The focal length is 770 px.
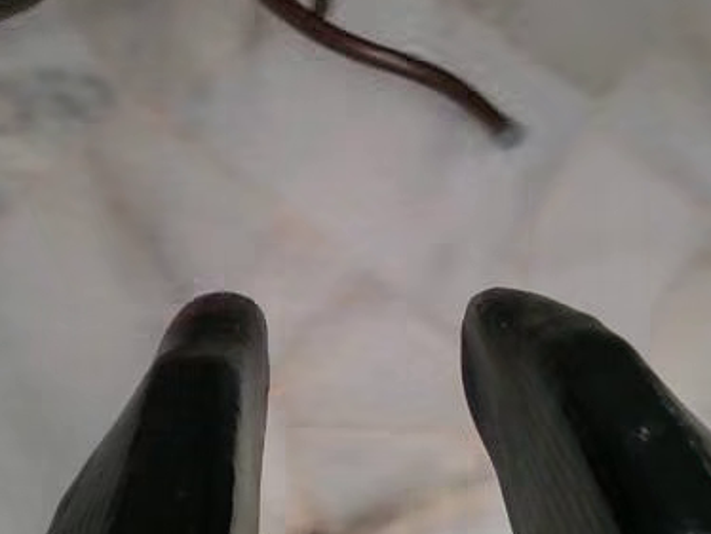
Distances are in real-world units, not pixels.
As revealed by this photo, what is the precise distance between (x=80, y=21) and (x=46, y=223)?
0.765ft

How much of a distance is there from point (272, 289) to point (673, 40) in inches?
20.02

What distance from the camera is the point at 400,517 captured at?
0.676 m

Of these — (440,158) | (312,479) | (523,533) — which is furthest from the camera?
(440,158)

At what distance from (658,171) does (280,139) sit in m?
0.395

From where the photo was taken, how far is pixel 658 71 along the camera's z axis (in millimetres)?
848

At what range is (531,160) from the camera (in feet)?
2.672

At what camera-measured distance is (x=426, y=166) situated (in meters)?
0.805

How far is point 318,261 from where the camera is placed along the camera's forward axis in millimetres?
767

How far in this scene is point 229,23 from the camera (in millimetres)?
841

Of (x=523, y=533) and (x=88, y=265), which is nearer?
(x=523, y=533)

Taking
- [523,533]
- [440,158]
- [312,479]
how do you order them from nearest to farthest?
[523,533] → [312,479] → [440,158]

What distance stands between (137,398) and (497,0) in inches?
33.67

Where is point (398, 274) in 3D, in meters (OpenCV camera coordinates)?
(0.040, 0.007, 0.762)

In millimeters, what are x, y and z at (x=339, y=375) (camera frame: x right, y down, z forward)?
(-17, 100, 716)

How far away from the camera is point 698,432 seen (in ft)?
0.223

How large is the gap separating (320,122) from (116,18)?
260mm

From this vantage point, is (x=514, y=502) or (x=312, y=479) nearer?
(x=514, y=502)

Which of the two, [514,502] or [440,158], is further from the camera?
[440,158]

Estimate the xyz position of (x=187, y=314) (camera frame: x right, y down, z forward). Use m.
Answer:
(-0.021, 0.006, 0.093)

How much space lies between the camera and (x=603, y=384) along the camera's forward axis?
70 mm

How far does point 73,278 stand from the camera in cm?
76.9

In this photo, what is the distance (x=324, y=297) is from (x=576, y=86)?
1.164 ft
